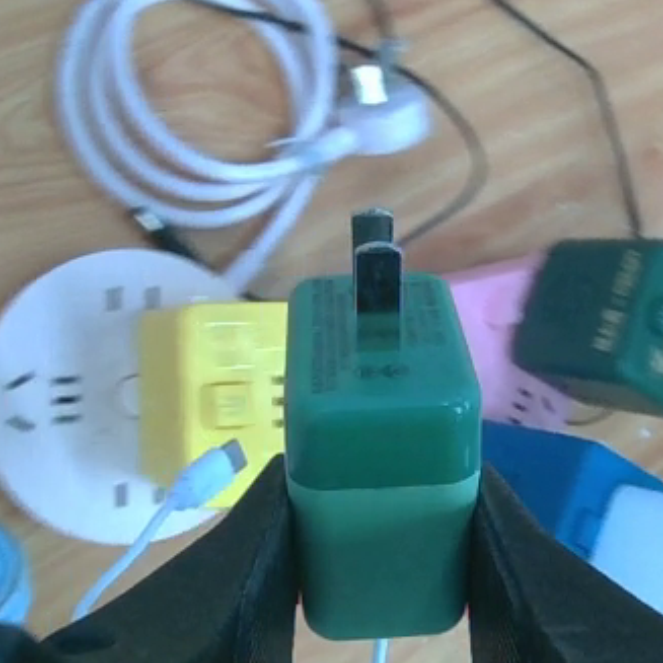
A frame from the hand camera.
<question>Suppose a depth-based mist overlay is applied to the picture. Which of the green plug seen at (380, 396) or the pink power strip would be hidden less by the mist?
1: the pink power strip
2: the green plug</question>
<answer>2: the green plug</answer>
<question>If you cropped inward from the right edge of this photo, which would be cut off first, the white round socket or the green plug?
1: the white round socket
2: the green plug</question>
<answer>2: the green plug</answer>
<question>To swap the places of the green plug and the pink power strip, which way in the image must the green plug move, right or left?
1: right
2: left</question>
<answer>1: right</answer>
<question>If y coordinates were measured upward from the bottom edge of the photo, which of the pink power strip or the green plug would have the smaller y?
1: the pink power strip
2: the green plug</question>
<answer>2: the green plug</answer>
<question>If each object's y is its pixel distance from the top edge of the image, which is nearer zero, the green plug or the pink power strip?
1: the pink power strip
2: the green plug</question>
<answer>1: the pink power strip</answer>
<question>If the robot turned its wrist camera as little as possible so that the white round socket just slipped out of view, would it turn left or right?
1: right
2: left</question>
<answer>1: right</answer>
